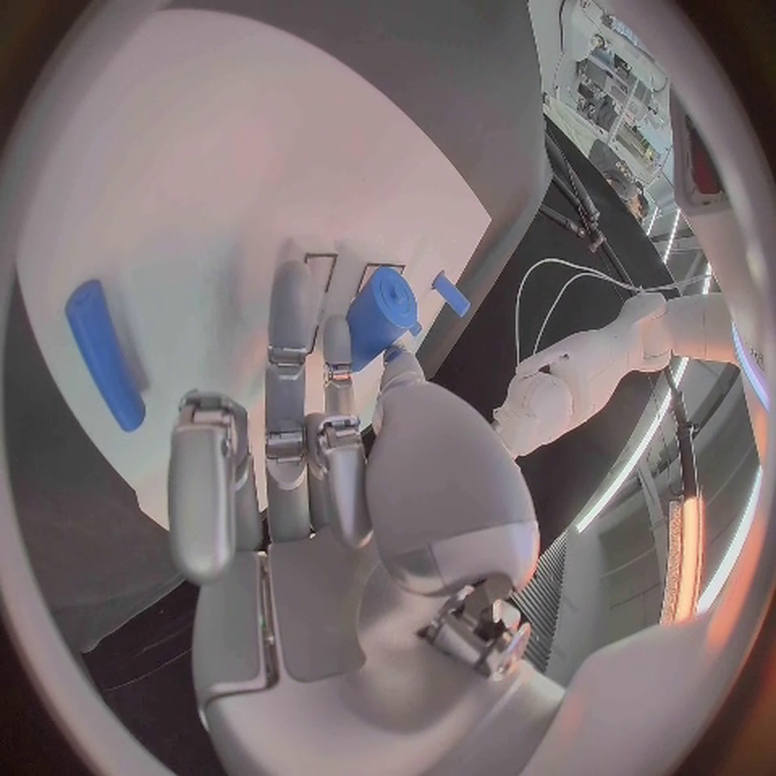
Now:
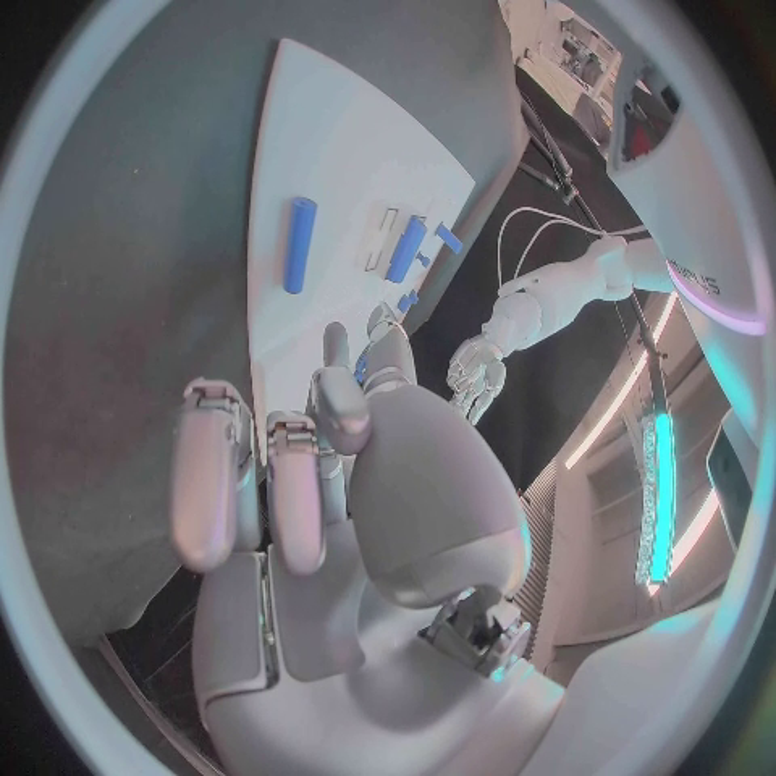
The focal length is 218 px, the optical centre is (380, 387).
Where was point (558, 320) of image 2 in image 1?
[591, 405]
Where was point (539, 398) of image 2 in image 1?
[552, 467]
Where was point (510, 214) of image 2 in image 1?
[531, 266]
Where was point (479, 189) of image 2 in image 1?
[494, 233]
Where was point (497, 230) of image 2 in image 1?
[515, 287]
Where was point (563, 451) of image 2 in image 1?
[574, 514]
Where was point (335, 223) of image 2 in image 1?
[204, 298]
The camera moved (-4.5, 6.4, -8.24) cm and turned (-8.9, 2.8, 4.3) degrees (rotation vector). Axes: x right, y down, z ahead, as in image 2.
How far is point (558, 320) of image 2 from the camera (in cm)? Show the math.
Same point in image 1: (591, 405)
Lens distortion: too large to triangulate
Estimated depth ≈ 34.1 cm
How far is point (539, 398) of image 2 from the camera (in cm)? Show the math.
Same point in image 1: (552, 467)
Lens distortion: too large to triangulate
Estimated depth ≈ 92.7 cm
